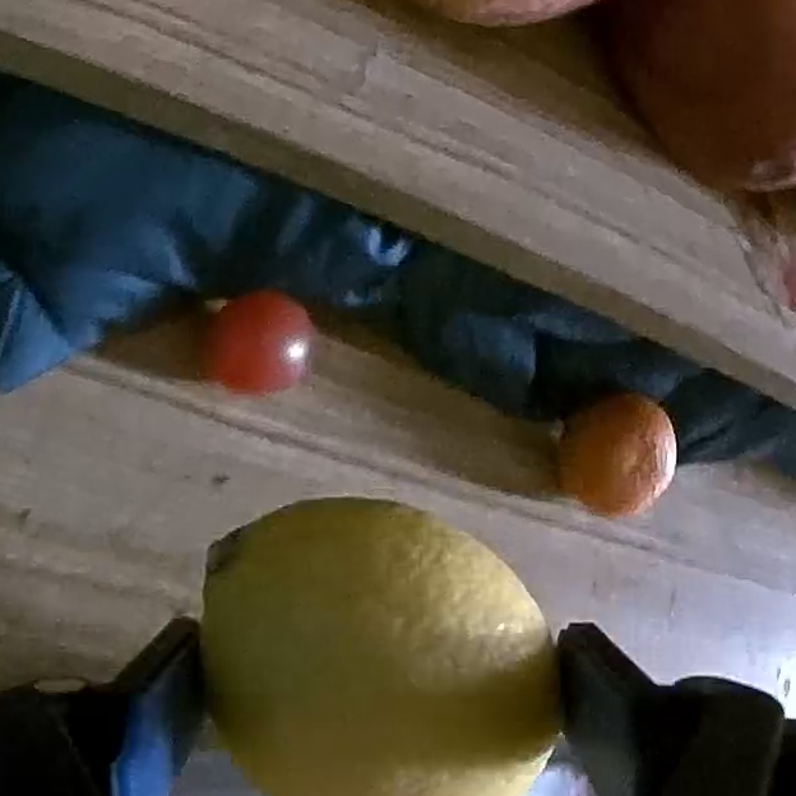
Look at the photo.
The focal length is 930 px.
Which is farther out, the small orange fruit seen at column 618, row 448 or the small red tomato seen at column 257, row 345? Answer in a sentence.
Depth comparison of the small orange fruit seen at column 618, row 448 and the small red tomato seen at column 257, row 345: the farther is the small orange fruit.
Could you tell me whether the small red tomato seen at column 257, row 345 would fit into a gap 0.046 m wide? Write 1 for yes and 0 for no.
1
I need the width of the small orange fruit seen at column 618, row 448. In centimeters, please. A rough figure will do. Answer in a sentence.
The width across the small orange fruit seen at column 618, row 448 works out to 3 cm.
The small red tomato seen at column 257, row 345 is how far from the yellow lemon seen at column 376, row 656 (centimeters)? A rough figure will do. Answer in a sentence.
The direct distance between the yellow lemon seen at column 376, row 656 and the small red tomato seen at column 257, row 345 works out to 10 cm.
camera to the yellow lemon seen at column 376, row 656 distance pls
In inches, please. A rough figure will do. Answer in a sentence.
In this image, the depth of the yellow lemon seen at column 376, row 656 is roughly 5 in.
